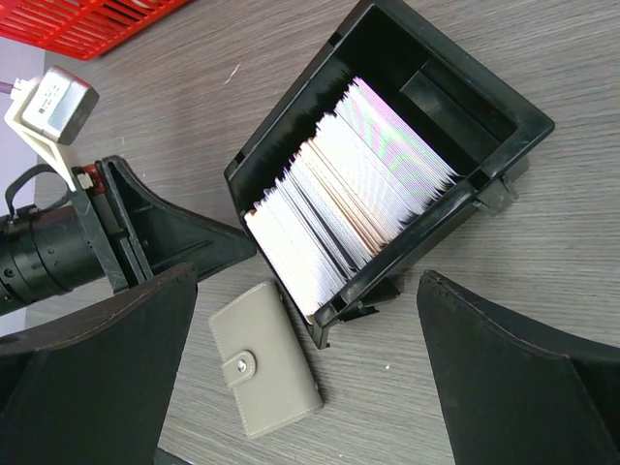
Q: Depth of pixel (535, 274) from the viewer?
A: 0.214 metres
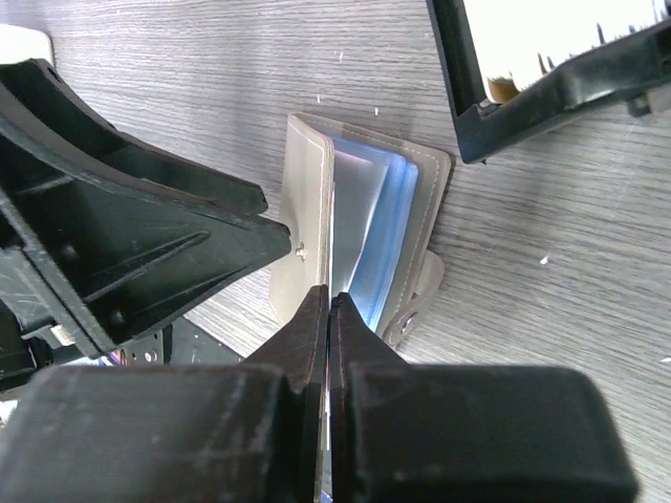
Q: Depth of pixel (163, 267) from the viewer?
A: 0.156 metres
